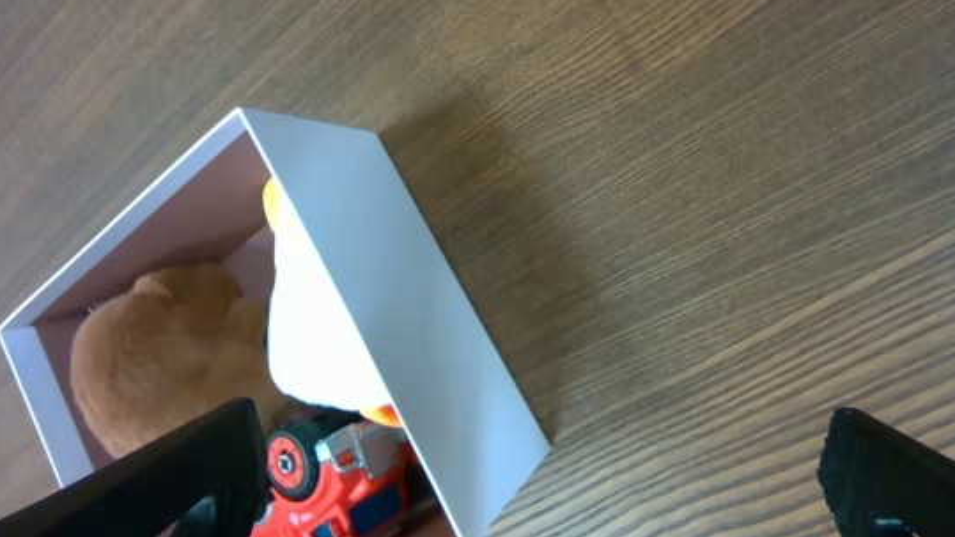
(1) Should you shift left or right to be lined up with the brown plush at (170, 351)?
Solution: left
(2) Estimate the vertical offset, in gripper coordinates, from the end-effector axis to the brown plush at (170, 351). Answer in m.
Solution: 0.106 meters down
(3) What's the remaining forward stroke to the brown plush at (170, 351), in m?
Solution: 0.155 meters
